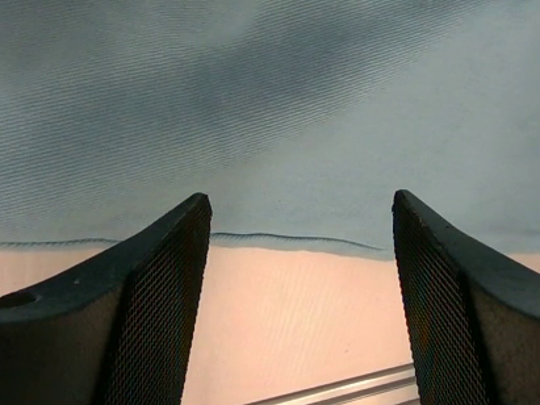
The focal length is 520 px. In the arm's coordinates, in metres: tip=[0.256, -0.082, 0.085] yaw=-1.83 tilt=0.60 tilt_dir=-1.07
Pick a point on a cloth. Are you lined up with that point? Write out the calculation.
Cloth: at (296, 21)
Where the gripper would land if lowered vertically: (216, 109)
Offset right in the image: about 0.036 m
Offset up in the image: about 0.031 m
Image right, in the arm's axes = (cos(yaw), sin(yaw)) = (cos(-1.83), sin(-1.83)) = (-0.256, -0.967)
Image up, in the arm's axes = (-sin(yaw), cos(yaw)) = (0.967, -0.256)
Move = offset right * image right + offset up * image up = 0.036 * (-0.256, -0.967) + 0.031 * (0.967, -0.256) = (0.021, -0.043) m
Target = tip + move = (0.256, -0.082) + (0.021, -0.043) = (0.277, -0.125) m
Distance to move = sqrt(0.021^2 + (-0.043)^2) = 0.048 m
Lined up (within 0.02 m)? 0.048 >= 0.02, so no
